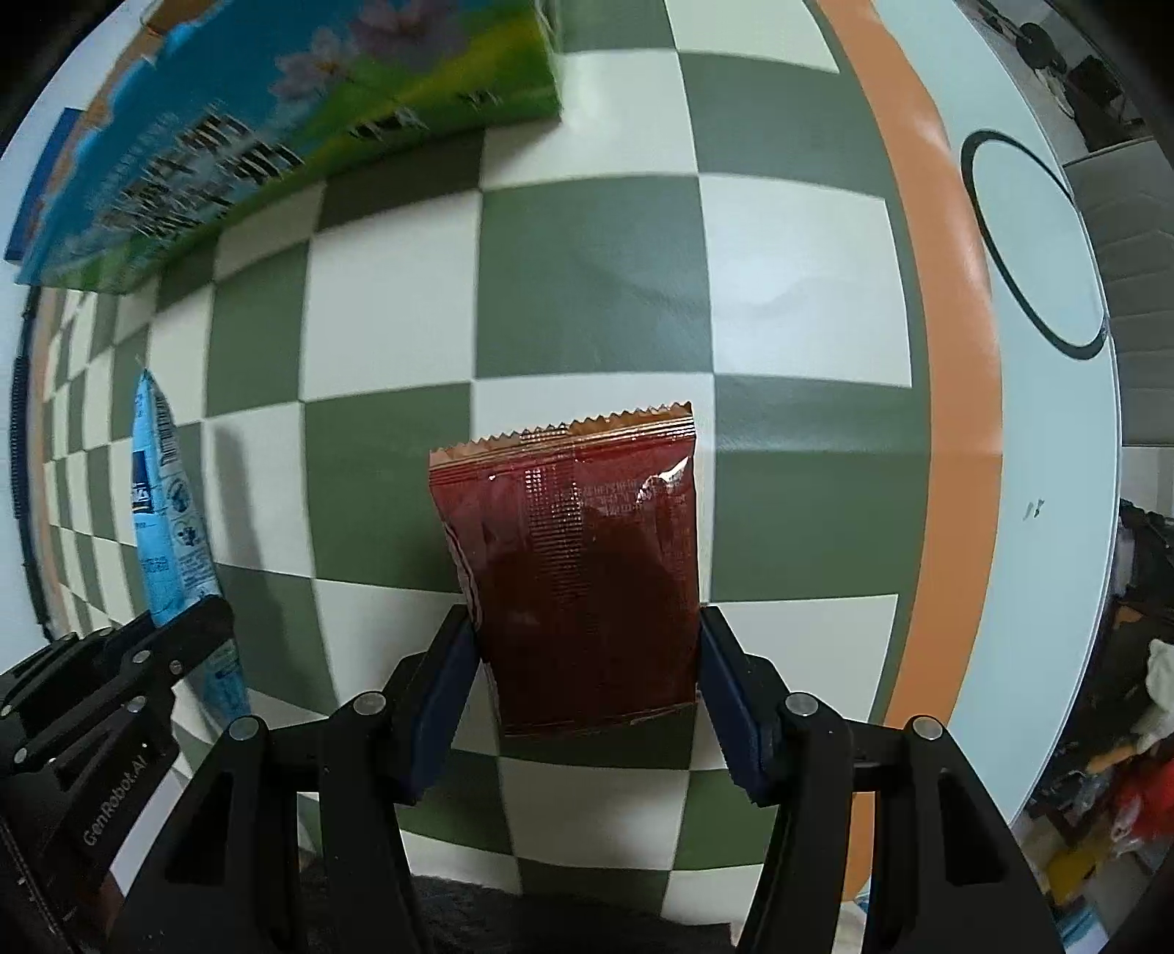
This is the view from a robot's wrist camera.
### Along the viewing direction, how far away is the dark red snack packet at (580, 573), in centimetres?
10.2 cm.

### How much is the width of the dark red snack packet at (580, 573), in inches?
2.2 in.

